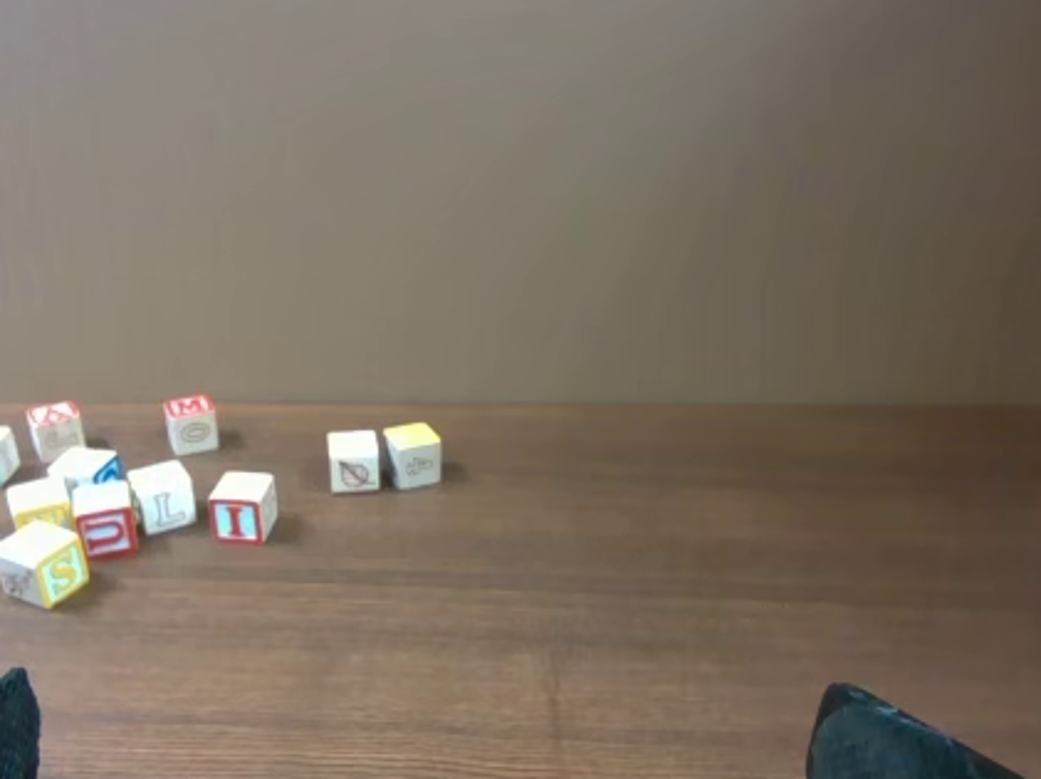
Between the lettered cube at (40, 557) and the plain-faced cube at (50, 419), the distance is 175 mm.
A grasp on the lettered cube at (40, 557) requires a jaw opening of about 46 mm.
